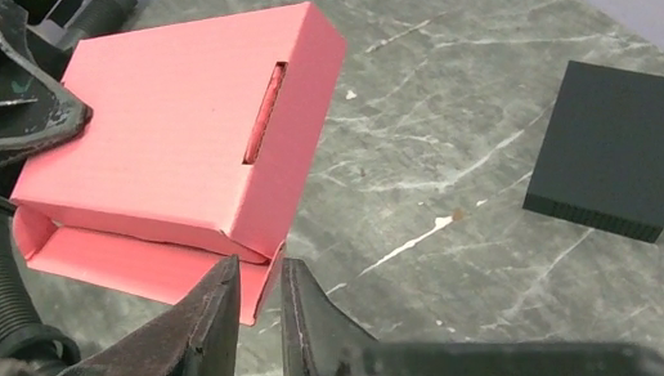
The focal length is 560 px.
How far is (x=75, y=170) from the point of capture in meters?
0.204

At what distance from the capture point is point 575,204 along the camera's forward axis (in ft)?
1.505

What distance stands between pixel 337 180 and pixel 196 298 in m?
0.427

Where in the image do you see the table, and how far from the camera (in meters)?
(499, 267), 0.463 meters

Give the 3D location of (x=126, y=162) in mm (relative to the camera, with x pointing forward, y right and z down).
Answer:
(189, -72, -9)

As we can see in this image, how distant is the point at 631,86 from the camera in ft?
1.697

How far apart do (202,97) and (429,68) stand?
452 millimetres

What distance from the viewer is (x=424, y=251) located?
478mm

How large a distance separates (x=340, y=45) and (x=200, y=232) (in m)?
0.079

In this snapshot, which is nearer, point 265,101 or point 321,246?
point 265,101

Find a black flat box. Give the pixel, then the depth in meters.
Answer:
(608, 151), 0.483 meters

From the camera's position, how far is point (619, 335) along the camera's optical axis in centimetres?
42.2

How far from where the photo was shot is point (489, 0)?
0.648 m

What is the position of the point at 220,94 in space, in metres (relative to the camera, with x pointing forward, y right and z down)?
(0.178, -0.036, -0.030)

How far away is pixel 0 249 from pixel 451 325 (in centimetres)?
41.1

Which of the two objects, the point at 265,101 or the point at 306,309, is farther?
the point at 265,101

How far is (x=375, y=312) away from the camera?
45.3 cm

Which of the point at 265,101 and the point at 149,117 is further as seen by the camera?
the point at 149,117

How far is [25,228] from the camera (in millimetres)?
220
